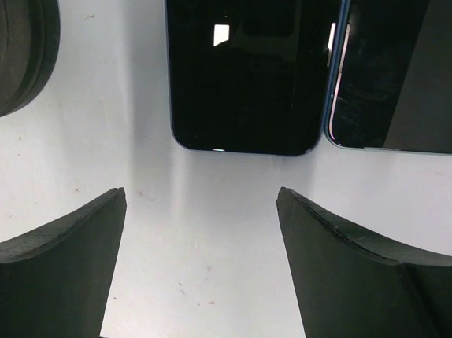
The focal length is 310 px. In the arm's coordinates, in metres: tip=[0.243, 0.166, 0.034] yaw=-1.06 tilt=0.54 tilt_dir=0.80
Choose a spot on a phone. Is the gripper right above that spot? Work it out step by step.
Phone: at (390, 87)
Going straight down, the gripper lands at: (207, 179)
Offset right in the picture ~ 0.078 m
Offset up in the picture ~ 0.051 m
Picture right, in the arm's axes = (cos(yaw), sin(yaw)) = (cos(-1.06), sin(-1.06)) = (0.489, -0.872)
Picture up, in the arm's axes = (-sin(yaw), cos(yaw)) = (0.872, 0.489)
Move = offset right * picture right + offset up * picture up = 0.078 * (0.489, -0.872) + 0.051 * (0.872, 0.489) = (0.083, -0.043) m
Target = tip + move = (0.243, 0.166) + (0.083, -0.043) = (0.326, 0.123) m
Length of the move = sqrt(0.083**2 + (-0.043)**2) = 0.093 m
Lined up (within 0.02 m)? 0.093 >= 0.02, so no
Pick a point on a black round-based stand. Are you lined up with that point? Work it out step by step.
Black round-based stand: at (3, 10)
Going straight down, the gripper lands at: (207, 179)
Offset right in the picture ~ -0.083 m
Offset up in the picture ~ 0.082 m
Picture right, in the arm's axes = (cos(yaw), sin(yaw)) = (cos(-1.06), sin(-1.06)) = (0.489, -0.872)
Picture up, in the arm's axes = (-sin(yaw), cos(yaw)) = (0.872, 0.489)
Move = offset right * picture right + offset up * picture up = -0.083 * (0.489, -0.872) + 0.082 * (0.872, 0.489) = (0.031, 0.112) m
Target = tip + move = (0.243, 0.166) + (0.031, 0.112) = (0.274, 0.278) m
Length of the move = sqrt(0.031**2 + 0.112**2) = 0.116 m
Lined up (within 0.02 m)? 0.116 >= 0.02, so no
